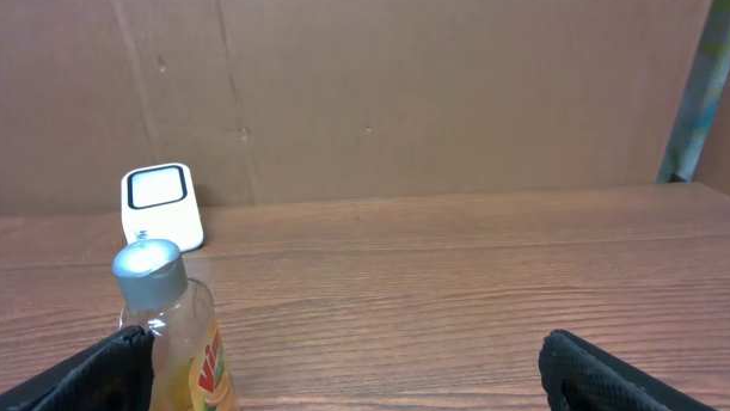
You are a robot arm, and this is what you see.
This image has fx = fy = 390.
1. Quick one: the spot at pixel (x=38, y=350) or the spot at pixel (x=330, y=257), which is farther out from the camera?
spot at pixel (x=330, y=257)
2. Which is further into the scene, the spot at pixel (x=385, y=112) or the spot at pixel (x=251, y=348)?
spot at pixel (x=385, y=112)
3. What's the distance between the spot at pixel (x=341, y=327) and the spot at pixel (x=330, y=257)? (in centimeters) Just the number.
12.8
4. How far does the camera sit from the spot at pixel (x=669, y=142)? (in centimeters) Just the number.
61.8
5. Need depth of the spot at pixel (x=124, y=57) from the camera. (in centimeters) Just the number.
54.4
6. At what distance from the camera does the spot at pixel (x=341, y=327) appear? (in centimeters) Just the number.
36.8
